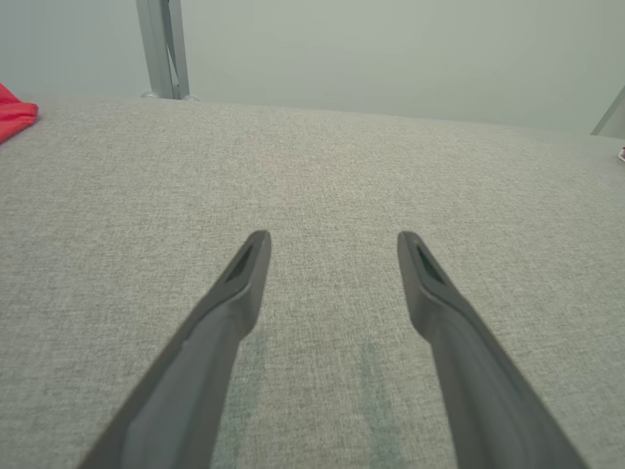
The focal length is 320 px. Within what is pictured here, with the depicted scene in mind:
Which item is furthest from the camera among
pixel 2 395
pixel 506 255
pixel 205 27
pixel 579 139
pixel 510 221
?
pixel 205 27

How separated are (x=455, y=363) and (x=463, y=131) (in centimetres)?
33.8

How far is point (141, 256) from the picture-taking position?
151 millimetres

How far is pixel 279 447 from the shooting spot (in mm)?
107

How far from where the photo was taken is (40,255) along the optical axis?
0.146 m

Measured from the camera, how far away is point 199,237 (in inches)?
6.41

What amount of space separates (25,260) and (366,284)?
15.6 cm

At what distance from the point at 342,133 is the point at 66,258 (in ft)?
0.719

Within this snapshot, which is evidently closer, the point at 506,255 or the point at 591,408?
the point at 591,408

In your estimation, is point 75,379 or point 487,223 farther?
point 487,223

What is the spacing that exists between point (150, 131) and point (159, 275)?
0.480ft

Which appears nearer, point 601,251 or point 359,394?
point 359,394

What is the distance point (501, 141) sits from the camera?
330mm

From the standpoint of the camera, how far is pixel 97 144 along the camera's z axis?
0.218 meters

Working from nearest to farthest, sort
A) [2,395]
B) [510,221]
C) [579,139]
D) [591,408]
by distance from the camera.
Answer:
1. [2,395]
2. [591,408]
3. [510,221]
4. [579,139]

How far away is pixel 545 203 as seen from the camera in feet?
0.767

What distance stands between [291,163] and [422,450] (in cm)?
17.9

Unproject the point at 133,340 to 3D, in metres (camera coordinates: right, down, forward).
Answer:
(-0.068, 0.040, 0.124)

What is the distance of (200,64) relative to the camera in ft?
1.796

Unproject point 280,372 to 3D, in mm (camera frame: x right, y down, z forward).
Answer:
(-12, 52, 123)

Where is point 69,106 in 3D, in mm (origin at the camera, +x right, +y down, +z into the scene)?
(-206, -109, 267)

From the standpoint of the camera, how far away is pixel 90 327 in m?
0.125

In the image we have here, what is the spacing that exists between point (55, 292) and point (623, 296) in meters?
0.290
